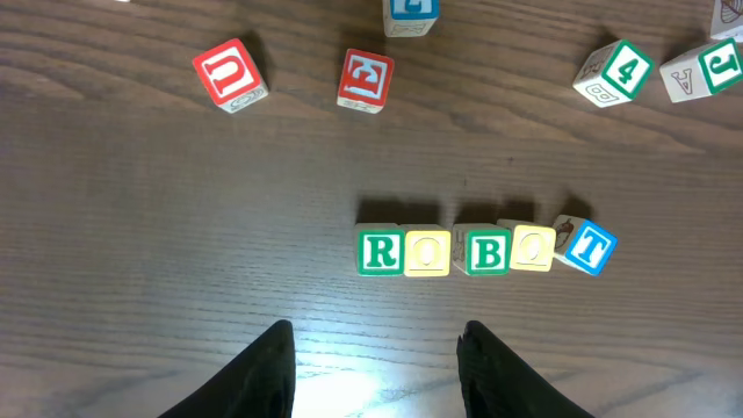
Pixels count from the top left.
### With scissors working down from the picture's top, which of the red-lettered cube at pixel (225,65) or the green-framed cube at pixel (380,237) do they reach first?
the red-lettered cube

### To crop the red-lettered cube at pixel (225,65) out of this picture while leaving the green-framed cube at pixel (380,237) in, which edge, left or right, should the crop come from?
left

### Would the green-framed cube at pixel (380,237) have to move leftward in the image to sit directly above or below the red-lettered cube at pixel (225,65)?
yes

